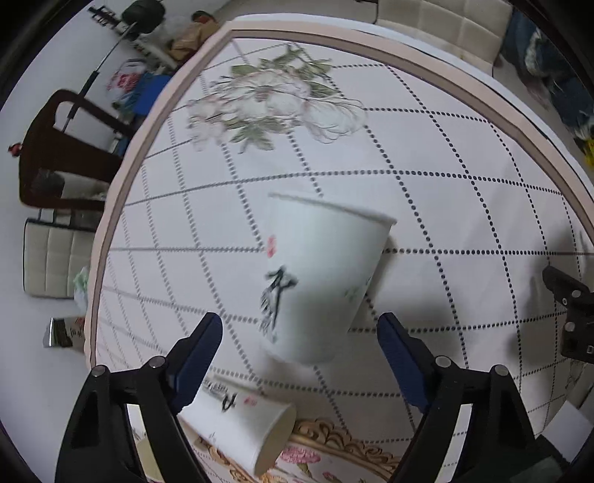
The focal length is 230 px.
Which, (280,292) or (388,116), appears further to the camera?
(388,116)

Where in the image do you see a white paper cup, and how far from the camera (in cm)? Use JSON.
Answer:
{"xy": [319, 279], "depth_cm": 11.1}

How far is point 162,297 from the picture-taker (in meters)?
0.224

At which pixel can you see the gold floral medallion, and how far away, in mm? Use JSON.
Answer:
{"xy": [334, 446], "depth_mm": 165}

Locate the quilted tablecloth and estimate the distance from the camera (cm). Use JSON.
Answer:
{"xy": [464, 208], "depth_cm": 14.5}

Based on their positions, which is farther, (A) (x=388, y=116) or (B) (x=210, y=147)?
(B) (x=210, y=147)

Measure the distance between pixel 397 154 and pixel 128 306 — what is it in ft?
1.186

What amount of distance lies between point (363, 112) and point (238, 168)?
12.4cm

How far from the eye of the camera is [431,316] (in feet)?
0.498

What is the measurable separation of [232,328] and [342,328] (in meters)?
0.115

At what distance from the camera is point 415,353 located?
7.5 centimetres

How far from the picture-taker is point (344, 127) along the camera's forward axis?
17.1cm

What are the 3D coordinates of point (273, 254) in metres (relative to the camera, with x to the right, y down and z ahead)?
(-0.013, 0.001, 0.119)

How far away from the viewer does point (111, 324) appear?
0.264 m

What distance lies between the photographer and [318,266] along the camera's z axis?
10.9 centimetres

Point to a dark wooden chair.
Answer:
(63,160)

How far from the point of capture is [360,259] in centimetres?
11.1

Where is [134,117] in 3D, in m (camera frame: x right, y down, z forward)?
(-1.141, -0.935, 1.074)

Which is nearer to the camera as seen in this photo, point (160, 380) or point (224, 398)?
point (160, 380)

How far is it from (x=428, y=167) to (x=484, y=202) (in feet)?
0.191

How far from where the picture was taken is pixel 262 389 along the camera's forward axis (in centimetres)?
19.0
